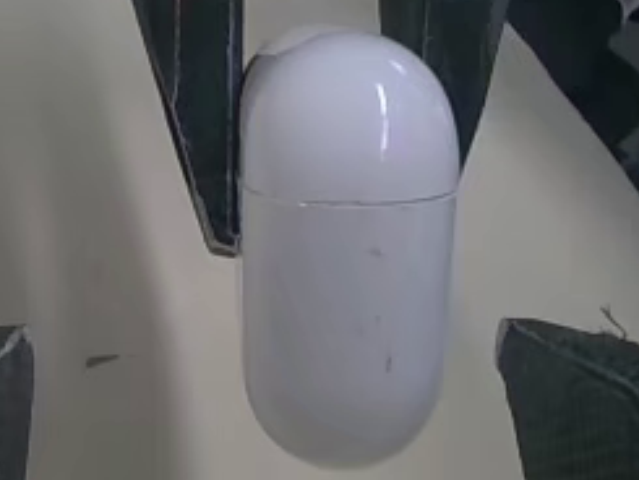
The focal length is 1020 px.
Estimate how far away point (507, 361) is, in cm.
9.2
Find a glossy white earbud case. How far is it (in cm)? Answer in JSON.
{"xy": [348, 259], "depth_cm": 9.3}
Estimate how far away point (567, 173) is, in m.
0.323
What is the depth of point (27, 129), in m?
0.271
